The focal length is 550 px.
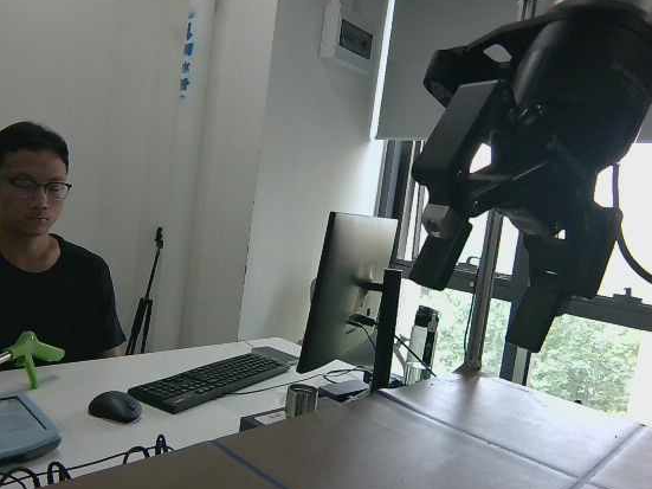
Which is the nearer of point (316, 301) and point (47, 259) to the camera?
point (316, 301)

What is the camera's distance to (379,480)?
0.737 metres

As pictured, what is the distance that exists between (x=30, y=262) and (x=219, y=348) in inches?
21.11

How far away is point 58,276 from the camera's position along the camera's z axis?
1302 mm

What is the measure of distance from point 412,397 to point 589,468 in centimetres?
34.3

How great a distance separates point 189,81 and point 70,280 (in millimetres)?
1488

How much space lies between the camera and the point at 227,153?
2470 mm

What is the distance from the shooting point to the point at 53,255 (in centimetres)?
130.9

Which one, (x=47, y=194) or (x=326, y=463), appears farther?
(x=47, y=194)

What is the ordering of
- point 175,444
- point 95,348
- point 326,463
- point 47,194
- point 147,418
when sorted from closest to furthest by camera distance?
point 326,463
point 175,444
point 147,418
point 47,194
point 95,348

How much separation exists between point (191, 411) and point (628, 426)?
2.878 feet

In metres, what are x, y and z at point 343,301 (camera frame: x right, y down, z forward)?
(0.038, 0.121, 1.171)

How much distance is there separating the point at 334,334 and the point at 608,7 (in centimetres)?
92.1

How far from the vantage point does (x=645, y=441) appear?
1.030 meters

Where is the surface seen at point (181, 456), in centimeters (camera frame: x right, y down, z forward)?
(-19.4, 28.5, 73.1)

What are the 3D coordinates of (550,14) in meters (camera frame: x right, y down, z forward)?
(0.133, -0.136, 0.331)

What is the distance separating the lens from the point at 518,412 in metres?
1.100

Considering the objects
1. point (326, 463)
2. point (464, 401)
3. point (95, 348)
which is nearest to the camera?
point (326, 463)

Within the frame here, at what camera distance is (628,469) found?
34.95 inches

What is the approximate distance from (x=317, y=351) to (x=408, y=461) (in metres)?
0.352

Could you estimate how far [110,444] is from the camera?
2.964 ft

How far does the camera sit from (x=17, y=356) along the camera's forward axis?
42.11 inches
